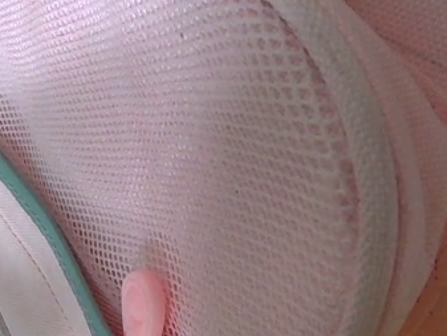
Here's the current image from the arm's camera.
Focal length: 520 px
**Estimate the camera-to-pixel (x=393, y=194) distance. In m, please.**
0.067 m

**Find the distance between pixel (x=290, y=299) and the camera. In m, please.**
0.078 m

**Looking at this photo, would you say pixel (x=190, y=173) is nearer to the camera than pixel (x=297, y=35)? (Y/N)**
N

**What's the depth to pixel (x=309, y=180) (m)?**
0.074 m

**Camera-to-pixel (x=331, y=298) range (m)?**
0.071 m

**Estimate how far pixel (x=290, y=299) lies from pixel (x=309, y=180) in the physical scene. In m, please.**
0.019 m

